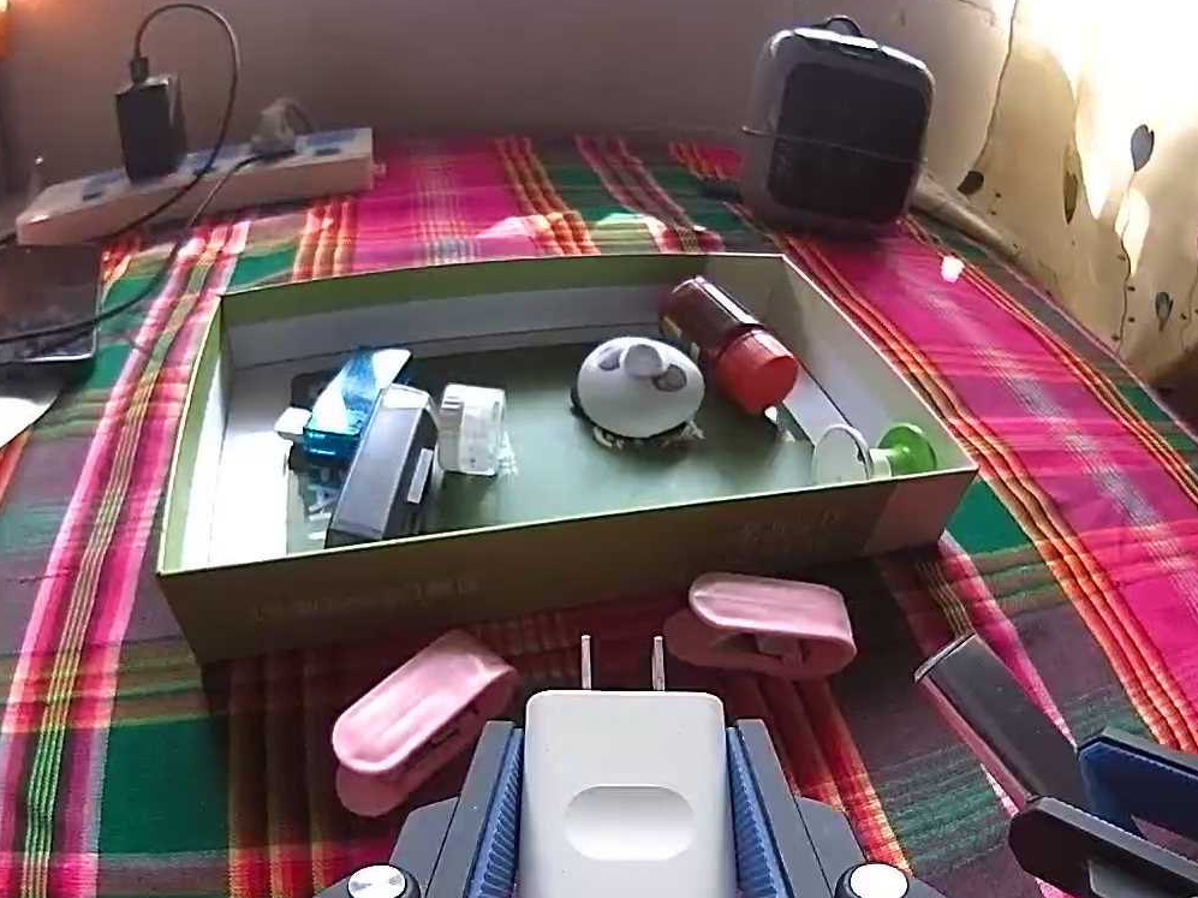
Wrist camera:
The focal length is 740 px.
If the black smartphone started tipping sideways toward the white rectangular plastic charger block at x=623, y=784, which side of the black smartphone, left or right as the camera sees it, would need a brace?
Right.

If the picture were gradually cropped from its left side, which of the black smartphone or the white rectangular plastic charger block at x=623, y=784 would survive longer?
The white rectangular plastic charger block.

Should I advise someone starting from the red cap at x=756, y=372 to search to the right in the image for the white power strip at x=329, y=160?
No.

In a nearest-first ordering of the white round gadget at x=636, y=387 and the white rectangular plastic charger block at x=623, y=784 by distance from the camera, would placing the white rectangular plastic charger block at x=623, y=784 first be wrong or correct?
Correct.

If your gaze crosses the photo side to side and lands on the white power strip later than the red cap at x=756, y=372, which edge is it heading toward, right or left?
Left.

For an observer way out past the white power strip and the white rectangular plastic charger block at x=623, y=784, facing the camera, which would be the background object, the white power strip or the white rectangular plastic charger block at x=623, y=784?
The white rectangular plastic charger block.

